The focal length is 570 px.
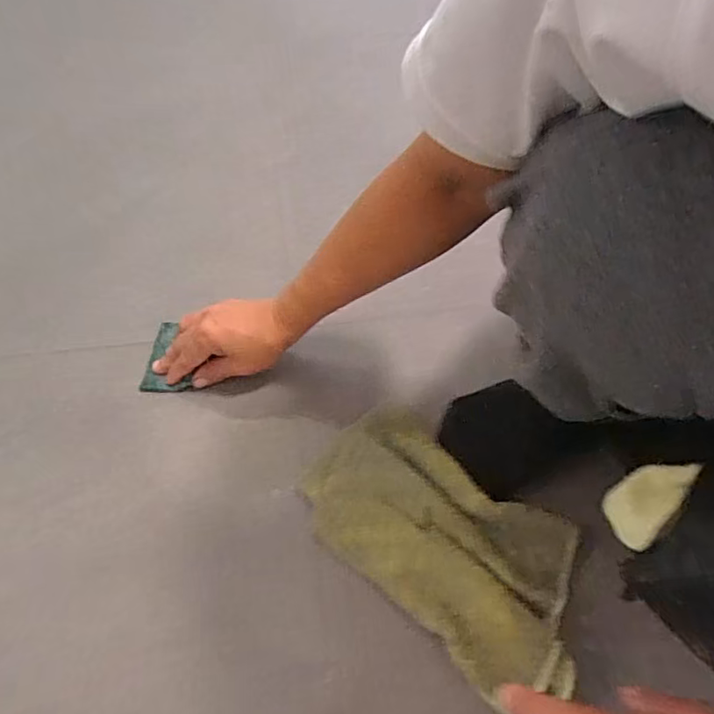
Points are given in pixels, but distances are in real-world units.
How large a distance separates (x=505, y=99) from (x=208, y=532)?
363 millimetres

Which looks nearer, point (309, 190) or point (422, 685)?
point (422, 685)

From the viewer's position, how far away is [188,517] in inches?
17.51

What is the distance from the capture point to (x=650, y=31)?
0.127m

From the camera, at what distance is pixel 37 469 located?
0.457 meters

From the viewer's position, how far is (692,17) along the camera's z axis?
121 mm

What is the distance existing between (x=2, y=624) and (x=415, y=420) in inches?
13.04

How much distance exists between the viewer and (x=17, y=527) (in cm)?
43.1

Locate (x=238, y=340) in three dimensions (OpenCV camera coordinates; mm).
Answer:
(-98, -14, 469)

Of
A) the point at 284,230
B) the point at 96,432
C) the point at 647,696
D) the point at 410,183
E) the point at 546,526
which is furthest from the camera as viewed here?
the point at 284,230

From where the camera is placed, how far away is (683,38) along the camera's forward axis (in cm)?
12.3

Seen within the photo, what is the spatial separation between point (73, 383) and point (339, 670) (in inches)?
12.85

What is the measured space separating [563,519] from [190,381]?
327 mm

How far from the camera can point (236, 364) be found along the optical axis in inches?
18.90

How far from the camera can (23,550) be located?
42.3cm

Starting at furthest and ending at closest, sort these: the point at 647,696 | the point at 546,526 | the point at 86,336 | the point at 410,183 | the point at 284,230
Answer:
the point at 284,230
the point at 86,336
the point at 546,526
the point at 410,183
the point at 647,696

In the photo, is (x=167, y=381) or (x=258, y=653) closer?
(x=258, y=653)

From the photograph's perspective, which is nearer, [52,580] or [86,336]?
[52,580]

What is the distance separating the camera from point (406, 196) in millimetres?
385

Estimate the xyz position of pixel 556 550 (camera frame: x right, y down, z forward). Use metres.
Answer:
(0.145, 0.140, 0.420)

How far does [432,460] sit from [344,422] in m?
0.083

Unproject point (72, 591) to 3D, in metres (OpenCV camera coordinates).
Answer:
(-0.201, 0.165, 0.411)

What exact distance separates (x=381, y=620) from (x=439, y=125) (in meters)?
0.329
